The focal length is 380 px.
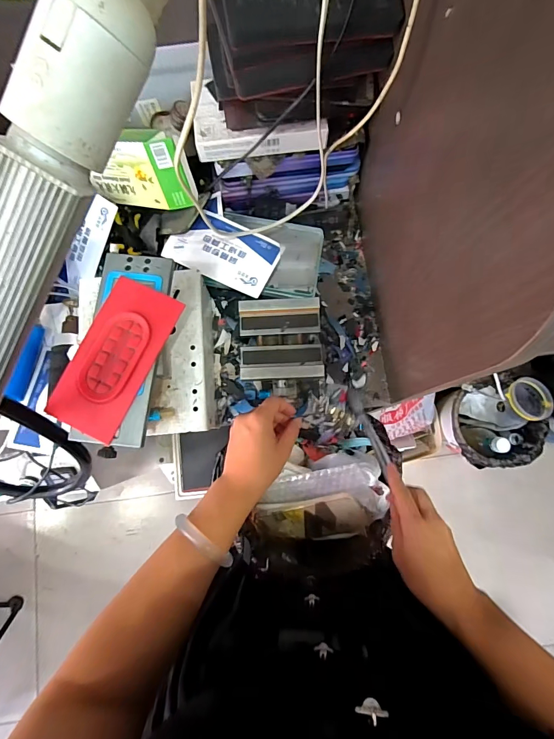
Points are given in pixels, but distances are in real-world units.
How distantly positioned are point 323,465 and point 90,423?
13.16 inches

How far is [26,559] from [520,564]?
63.34 inches

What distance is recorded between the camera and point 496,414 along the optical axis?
3.579 feet

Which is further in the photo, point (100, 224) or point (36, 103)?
point (100, 224)

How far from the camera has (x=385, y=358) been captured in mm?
522

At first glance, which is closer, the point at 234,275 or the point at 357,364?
the point at 234,275

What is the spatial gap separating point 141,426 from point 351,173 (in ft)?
1.393

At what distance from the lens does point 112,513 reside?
1214mm

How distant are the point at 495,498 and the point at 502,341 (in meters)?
1.323

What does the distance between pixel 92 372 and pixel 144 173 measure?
0.835ft

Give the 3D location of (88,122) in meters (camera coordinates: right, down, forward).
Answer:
(-0.068, -0.089, 0.136)

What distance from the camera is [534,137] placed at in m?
0.204

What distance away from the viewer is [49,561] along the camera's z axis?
3.943 ft

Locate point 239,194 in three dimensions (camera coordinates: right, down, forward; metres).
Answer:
(-0.051, -0.239, 0.517)

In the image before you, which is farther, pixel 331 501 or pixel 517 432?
pixel 517 432

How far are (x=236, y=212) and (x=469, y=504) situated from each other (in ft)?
4.309

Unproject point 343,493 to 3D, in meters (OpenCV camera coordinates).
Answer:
(0.091, 0.170, 0.520)

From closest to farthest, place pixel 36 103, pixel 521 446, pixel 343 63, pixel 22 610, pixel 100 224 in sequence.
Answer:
pixel 36 103, pixel 343 63, pixel 100 224, pixel 521 446, pixel 22 610

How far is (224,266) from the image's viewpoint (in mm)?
473

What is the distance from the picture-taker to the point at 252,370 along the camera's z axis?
1.495 ft

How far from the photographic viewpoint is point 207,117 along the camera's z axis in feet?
1.452

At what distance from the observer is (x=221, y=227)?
1.583ft

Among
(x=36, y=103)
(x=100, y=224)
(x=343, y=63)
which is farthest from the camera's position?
(x=100, y=224)
